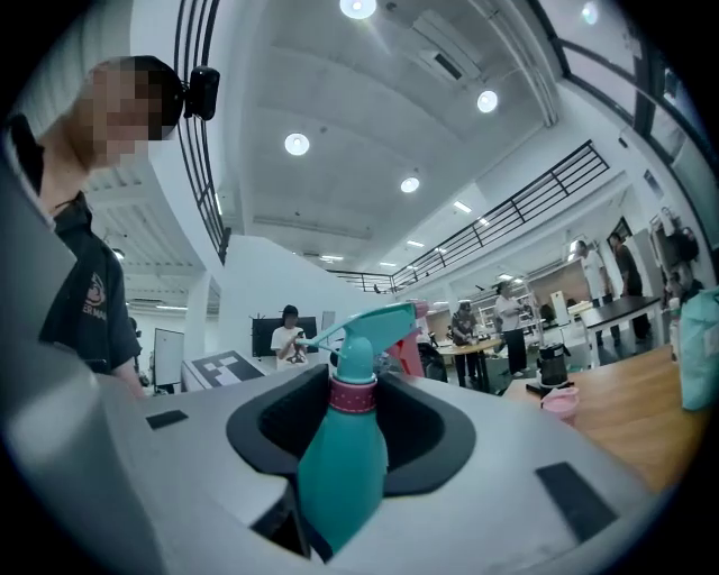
I'm wondering how far the pink collar located at column 352, row 395 is from the surface at column 316, row 186. A rough figure will do. Answer: Around 14 feet.
